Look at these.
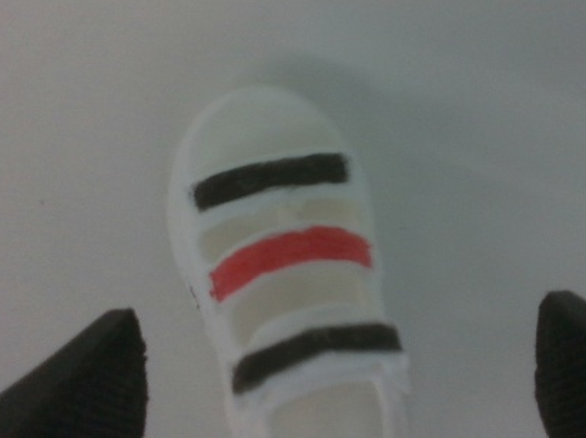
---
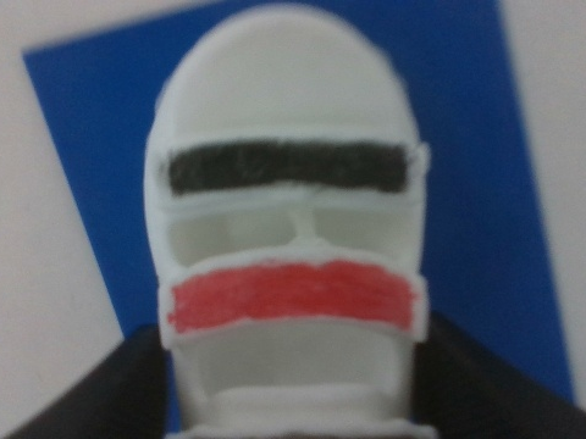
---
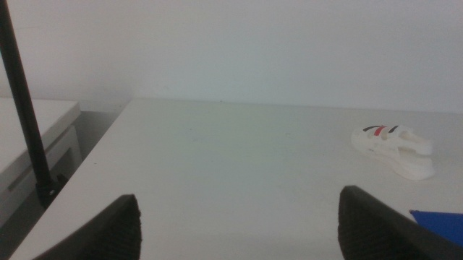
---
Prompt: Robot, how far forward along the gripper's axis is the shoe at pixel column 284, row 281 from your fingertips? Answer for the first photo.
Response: 1.5 in in the pointing direction.

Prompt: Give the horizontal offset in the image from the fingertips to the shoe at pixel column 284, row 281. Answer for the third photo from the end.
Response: That's 0.6 in left.

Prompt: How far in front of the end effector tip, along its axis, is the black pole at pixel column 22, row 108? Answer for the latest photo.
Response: Roughly 12.2 in ahead of the tips.

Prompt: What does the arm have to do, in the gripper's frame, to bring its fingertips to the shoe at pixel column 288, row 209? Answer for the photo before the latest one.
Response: 0.1 in left, 1.5 in up and 0.3 in back, gripper frame.

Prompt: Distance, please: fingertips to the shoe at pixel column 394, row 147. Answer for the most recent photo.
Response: 16.2 in.

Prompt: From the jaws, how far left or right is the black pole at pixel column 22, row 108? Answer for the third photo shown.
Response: Maybe 10.8 in left.

